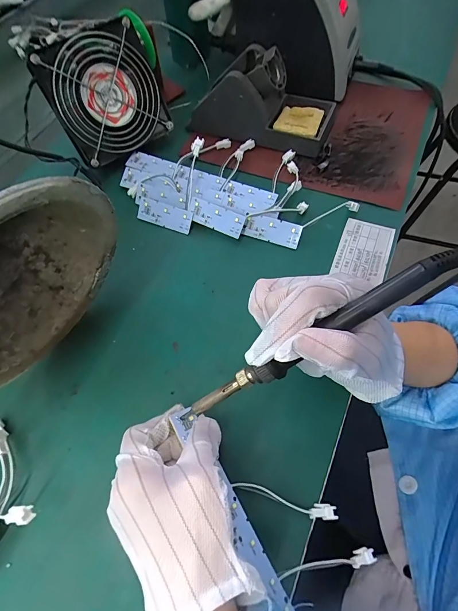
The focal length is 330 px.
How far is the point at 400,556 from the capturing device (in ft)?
1.16

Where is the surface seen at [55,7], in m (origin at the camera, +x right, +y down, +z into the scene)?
(-0.368, -0.632, 0.704)

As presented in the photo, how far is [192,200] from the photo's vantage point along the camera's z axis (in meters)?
0.37

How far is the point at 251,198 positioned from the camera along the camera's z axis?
37.1 cm

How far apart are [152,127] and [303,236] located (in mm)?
235

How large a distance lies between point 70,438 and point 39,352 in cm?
8.1

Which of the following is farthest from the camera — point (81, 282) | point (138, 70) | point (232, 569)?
point (138, 70)

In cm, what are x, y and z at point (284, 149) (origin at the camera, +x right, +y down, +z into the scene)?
(6.9, -19.5, 41.4)

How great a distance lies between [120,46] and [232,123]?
0.14 meters

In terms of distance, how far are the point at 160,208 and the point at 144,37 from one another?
9.62 inches

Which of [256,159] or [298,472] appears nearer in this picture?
[298,472]

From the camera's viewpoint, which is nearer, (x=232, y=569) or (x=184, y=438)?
(x=232, y=569)

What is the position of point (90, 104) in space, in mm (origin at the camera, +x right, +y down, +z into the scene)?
(-155, -225, 372)

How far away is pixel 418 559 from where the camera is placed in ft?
1.10

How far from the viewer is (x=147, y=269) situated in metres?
0.35

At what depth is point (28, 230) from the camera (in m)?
0.28

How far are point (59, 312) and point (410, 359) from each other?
0.31m

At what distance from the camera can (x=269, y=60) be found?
14.81 inches

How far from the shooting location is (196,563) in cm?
16.8

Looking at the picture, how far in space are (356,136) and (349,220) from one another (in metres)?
0.14

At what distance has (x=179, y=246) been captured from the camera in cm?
36.6

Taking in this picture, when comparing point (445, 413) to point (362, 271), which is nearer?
point (445, 413)

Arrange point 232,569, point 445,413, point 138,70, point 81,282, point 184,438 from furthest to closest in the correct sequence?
point 138,70 → point 81,282 → point 445,413 → point 184,438 → point 232,569
